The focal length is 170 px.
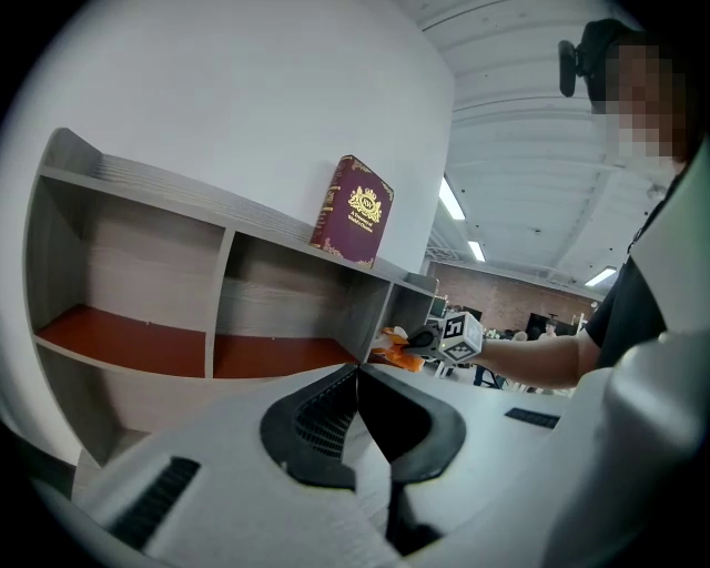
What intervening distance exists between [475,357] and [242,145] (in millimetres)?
648

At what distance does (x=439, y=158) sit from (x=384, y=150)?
413mm

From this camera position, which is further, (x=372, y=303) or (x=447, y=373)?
(x=447, y=373)

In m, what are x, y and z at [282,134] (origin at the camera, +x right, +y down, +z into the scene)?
(-0.142, -0.292, 0.256)

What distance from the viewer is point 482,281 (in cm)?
384.0

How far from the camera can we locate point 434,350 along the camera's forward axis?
36.1 centimetres

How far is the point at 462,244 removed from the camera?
3.540m

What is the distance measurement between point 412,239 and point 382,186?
272 mm

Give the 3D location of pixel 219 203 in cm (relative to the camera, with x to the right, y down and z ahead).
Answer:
(-23.0, -13.2, 22.6)

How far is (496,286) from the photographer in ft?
11.691

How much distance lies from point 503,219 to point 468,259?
1.932 meters

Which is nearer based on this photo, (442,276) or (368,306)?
(368,306)

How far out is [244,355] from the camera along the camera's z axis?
255 millimetres

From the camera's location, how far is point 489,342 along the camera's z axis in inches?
12.22

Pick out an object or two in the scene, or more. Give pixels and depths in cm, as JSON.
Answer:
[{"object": "pack", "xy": [394, 346], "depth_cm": 43.0}]

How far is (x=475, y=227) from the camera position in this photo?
2.762 metres

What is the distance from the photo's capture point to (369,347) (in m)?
0.371

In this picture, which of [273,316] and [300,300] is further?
[300,300]
